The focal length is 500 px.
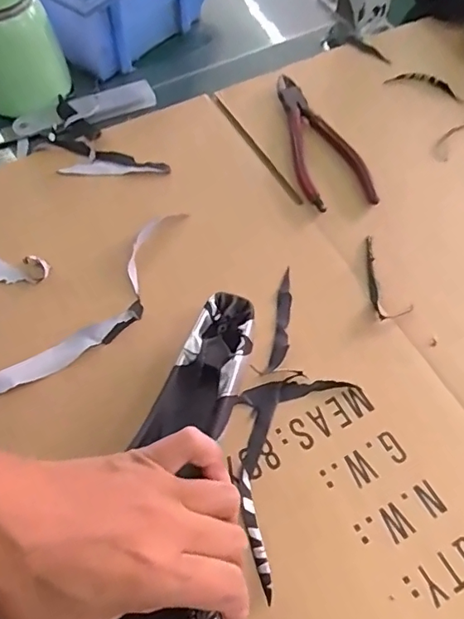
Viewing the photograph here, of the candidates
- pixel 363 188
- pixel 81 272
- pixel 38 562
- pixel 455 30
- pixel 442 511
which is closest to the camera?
pixel 38 562

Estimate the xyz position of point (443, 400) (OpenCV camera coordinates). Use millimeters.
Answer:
(135, 58, 317)

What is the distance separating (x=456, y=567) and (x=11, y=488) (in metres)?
0.234

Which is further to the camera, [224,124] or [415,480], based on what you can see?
[224,124]

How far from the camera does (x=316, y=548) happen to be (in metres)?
0.274

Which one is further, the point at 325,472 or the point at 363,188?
the point at 363,188

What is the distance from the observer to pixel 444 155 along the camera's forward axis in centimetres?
42.2

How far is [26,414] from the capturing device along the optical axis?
31.3cm

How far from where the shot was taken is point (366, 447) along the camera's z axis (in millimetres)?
302

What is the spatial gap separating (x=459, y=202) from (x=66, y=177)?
12.47 inches

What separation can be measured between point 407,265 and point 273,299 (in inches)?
4.08

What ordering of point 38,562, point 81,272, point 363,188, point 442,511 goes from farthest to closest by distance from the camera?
point 363,188
point 81,272
point 442,511
point 38,562

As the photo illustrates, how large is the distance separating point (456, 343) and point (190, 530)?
21.7 cm

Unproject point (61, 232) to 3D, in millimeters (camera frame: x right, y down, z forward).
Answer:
(-129, -58, 377)

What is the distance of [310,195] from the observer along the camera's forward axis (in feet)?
1.283

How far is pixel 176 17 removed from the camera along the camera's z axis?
50.3 cm

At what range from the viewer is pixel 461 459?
299mm

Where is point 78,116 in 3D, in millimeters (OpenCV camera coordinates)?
(-135, -169, 435)

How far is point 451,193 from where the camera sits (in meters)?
0.402

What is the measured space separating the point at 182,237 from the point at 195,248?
0.013 m

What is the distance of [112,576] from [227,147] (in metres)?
0.331

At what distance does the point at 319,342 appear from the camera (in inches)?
13.15

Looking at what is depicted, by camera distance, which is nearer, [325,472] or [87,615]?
[87,615]
